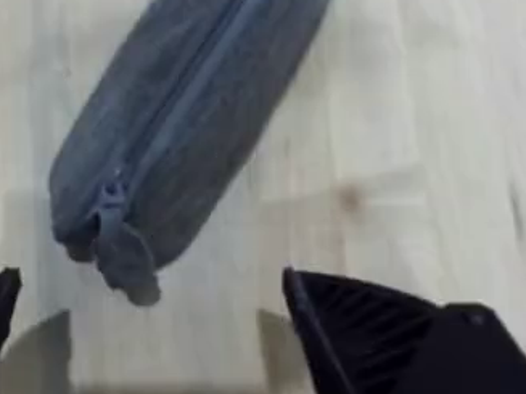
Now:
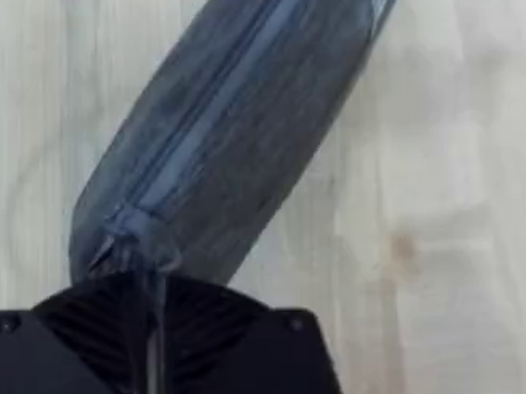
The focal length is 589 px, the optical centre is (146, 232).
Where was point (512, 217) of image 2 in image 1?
[441, 175]
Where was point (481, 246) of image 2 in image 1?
[416, 201]
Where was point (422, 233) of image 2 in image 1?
[367, 190]
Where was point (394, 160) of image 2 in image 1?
[343, 123]
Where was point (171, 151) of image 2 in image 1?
[162, 113]
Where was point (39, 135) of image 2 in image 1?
[9, 93]
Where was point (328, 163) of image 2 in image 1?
[286, 125]
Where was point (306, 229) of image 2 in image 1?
[266, 185]
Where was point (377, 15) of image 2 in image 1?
out of view
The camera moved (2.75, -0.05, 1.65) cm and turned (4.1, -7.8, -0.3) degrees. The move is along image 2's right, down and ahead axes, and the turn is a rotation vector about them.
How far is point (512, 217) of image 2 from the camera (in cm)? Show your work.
In image 1: (441, 175)
Lens distortion: small
Corrected for the turn = (441, 175) rotated by (-4.1, 7.8, 0.3) degrees = (548, 216)
Parallax in x = 548 - 512 = 36 px
Pixels from centre = 548 - 146 = 402 px
Depth = (focal length * move right - pixels from centre * move ahead) / parallax = (589 * 2.75 - 402 * 1.65) / 36 = (1619.75 - 663.3) / 36 = 956.45 / 36 = 26.6 cm
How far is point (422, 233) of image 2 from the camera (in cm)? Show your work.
In image 1: (367, 190)
Lens distortion: small
Corrected for the turn = (367, 190) rotated by (-4.1, 7.8, 0.3) degrees = (463, 232)
Parallax in x = 463 - 422 = 41 px
Pixels from centre = 463 - 146 = 317 px
Depth = (focal length * move right - pixels from centre * move ahead) / parallax = (589 * 2.75 - 317 * 1.65) / 41 = (1619.75 - 523.05) / 41 = 1096.7 / 41 = 26.7 cm
